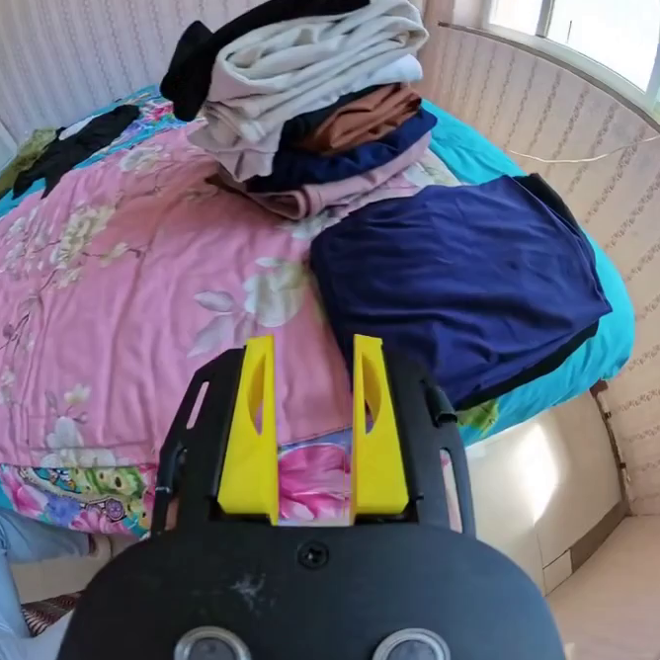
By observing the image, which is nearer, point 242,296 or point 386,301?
point 386,301

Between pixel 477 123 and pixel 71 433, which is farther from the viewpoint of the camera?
pixel 477 123

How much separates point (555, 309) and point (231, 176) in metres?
0.470

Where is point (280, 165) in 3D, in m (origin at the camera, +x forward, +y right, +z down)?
(0.282, -0.054, -0.187)

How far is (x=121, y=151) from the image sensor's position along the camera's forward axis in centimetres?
52.9

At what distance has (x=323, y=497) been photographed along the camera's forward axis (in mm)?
251

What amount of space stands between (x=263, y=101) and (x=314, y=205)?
5.26 inches

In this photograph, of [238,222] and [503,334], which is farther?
[238,222]

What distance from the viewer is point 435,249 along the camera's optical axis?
0.254 metres

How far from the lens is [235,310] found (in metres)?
0.288

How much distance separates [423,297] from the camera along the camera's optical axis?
9.54 inches

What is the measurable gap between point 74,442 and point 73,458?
0.022 metres

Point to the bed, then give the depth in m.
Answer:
(116, 288), 0.294 m

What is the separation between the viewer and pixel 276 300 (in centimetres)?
29.6

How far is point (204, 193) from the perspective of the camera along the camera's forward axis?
40.1 centimetres

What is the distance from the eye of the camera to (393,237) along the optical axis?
26.2 centimetres

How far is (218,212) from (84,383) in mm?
293

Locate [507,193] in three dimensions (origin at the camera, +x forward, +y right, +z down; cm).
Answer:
(29.0, 22.6, -17.2)
